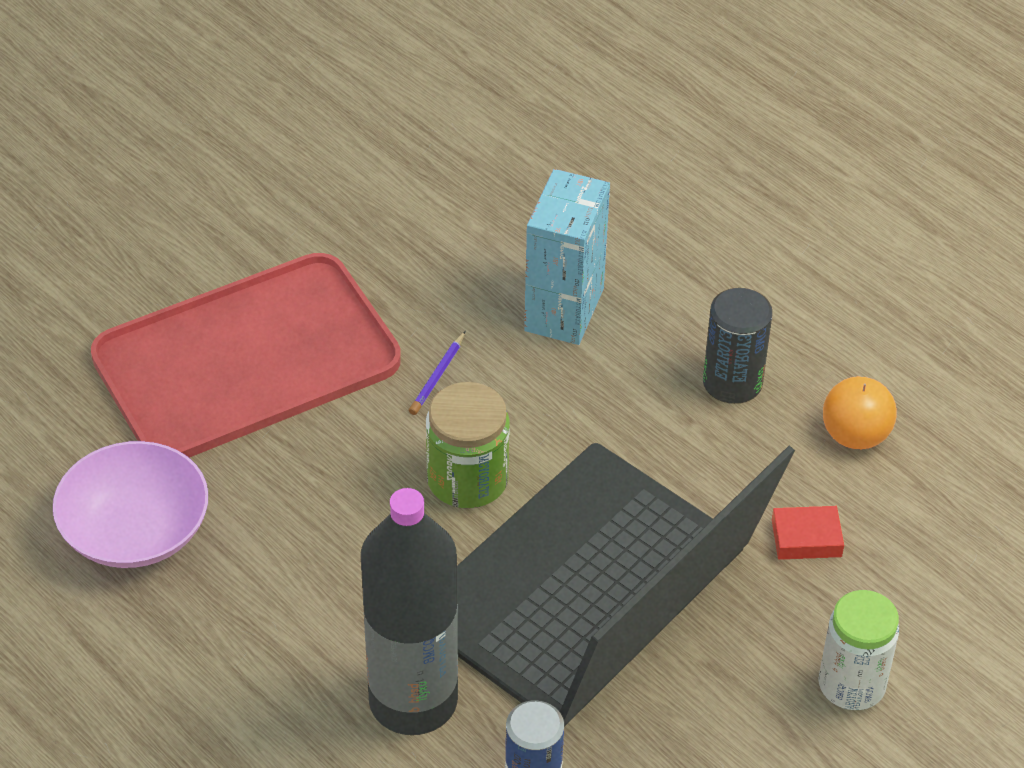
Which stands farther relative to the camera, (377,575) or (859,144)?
(859,144)

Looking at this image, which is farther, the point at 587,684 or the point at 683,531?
the point at 683,531

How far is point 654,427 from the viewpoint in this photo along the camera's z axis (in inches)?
102.98

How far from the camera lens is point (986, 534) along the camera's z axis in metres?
2.52

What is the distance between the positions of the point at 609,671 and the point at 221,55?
1049 mm

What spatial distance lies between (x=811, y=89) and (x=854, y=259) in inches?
11.46

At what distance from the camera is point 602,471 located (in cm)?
255.9

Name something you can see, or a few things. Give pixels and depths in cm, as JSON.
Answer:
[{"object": "can", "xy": [737, 345], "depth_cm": 256.3}, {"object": "laptop", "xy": [592, 572], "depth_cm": 247.0}]

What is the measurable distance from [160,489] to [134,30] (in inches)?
29.50

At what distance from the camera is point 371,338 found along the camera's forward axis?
2.69m

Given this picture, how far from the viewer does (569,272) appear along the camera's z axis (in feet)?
8.56

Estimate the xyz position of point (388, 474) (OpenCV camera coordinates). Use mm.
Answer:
(-131, 96, 2568)

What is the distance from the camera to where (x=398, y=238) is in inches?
110.18

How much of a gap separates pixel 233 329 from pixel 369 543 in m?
0.57

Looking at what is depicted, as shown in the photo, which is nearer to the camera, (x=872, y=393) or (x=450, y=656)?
(x=450, y=656)

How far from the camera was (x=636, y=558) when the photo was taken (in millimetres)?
2483

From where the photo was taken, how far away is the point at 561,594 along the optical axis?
2452 mm

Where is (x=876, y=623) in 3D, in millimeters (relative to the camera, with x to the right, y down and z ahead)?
(347, 228, 2304)
